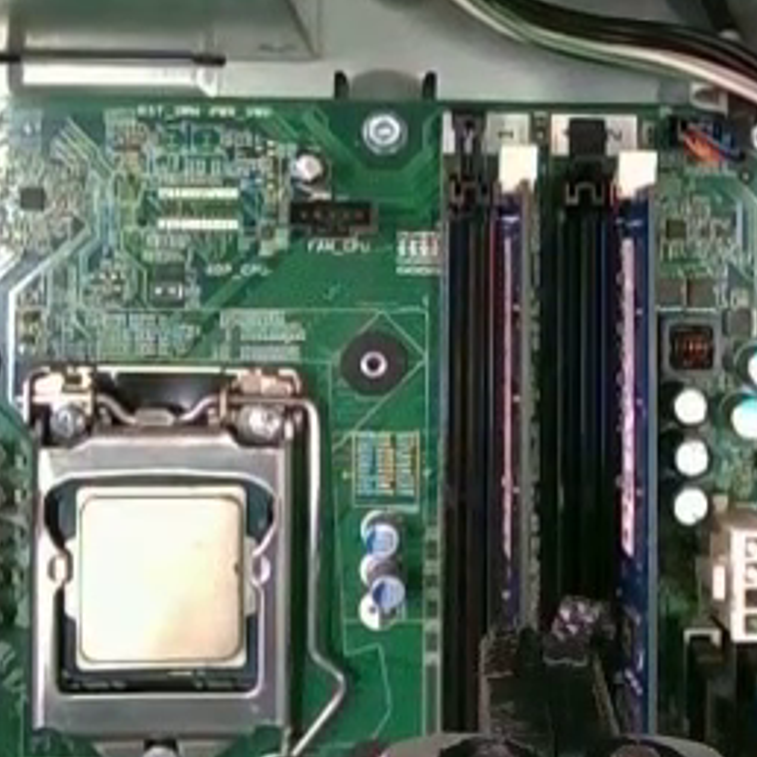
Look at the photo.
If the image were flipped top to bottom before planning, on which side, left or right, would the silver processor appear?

left

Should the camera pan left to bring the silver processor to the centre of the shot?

yes

